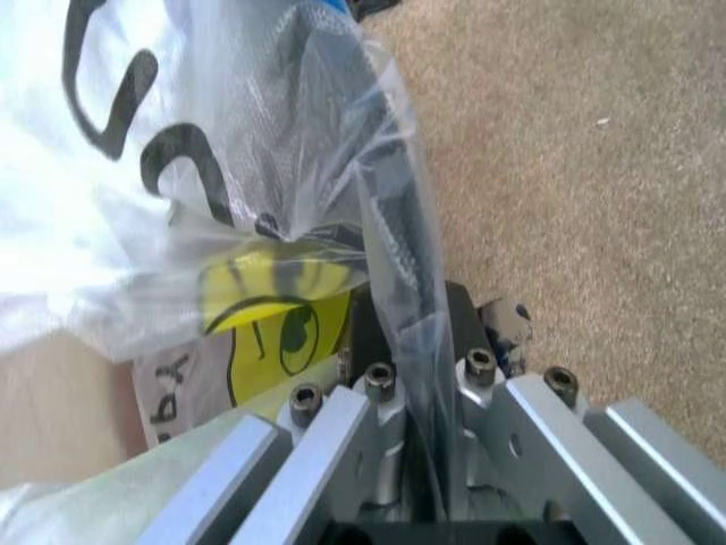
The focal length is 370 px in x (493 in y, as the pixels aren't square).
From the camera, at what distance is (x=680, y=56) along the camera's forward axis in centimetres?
32.1

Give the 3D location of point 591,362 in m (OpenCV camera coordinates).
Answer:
(0.201, 0.057, 0.317)

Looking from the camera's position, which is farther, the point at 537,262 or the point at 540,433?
the point at 537,262

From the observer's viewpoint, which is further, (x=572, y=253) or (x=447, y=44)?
(x=447, y=44)

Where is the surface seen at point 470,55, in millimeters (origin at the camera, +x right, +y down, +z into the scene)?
(123, -185, 411)

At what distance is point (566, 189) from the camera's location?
35.0 centimetres

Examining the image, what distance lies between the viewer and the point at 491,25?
0.403 metres

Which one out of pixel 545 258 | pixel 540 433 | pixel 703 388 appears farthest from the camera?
pixel 545 258

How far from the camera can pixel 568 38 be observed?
36.6 cm

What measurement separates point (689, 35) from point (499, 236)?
201 millimetres

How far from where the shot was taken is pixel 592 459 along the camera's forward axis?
0.062 m

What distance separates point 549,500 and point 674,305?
1.049ft

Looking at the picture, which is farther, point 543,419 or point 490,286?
point 490,286

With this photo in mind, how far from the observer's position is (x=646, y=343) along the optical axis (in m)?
0.302

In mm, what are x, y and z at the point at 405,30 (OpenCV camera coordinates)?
(55, -225, 449)

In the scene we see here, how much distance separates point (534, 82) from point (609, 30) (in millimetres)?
71

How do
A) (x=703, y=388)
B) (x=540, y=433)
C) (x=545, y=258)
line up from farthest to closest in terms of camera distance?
1. (x=545, y=258)
2. (x=703, y=388)
3. (x=540, y=433)

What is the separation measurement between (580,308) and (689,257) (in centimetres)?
8.5

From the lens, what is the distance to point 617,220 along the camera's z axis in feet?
1.071

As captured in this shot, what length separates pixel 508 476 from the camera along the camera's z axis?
8.1 centimetres

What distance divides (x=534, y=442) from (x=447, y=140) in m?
0.372

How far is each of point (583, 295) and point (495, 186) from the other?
0.378 feet

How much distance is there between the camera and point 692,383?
0.930ft
